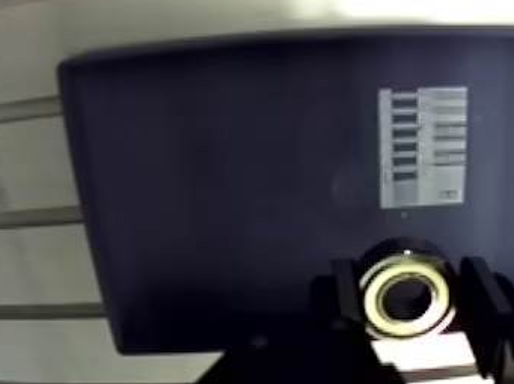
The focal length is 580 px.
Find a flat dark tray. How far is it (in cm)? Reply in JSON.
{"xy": [231, 192], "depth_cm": 23.4}
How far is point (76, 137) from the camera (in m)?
0.199
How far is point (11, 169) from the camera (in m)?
0.231
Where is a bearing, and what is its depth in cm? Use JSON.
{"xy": [407, 298], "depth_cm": 18.4}
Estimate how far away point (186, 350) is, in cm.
23.8
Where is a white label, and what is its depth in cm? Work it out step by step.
Location: (425, 148)
Edges: (380, 148), (466, 146)
Span in pixels = √((466 - 380)² + (148 - 146)²) = 86 px
True span ≈ 3.6 cm
Distance from the camera = focal length × true span / span in pixels = 580 × 3.6 / 86 = 24.3 cm
